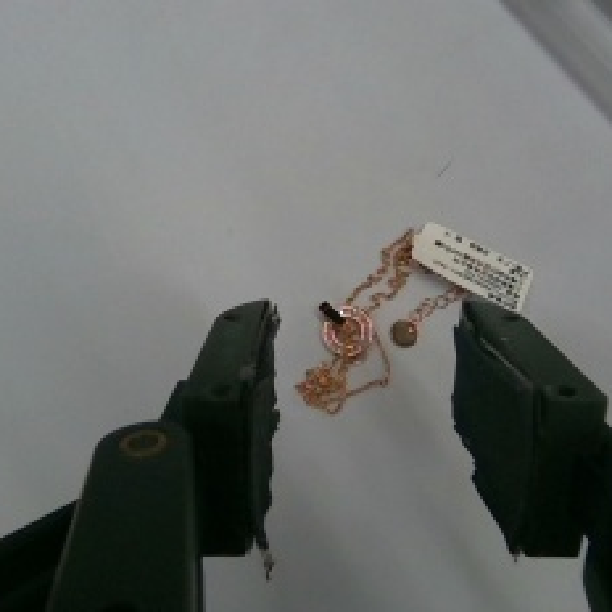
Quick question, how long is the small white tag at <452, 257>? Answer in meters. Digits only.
0.031
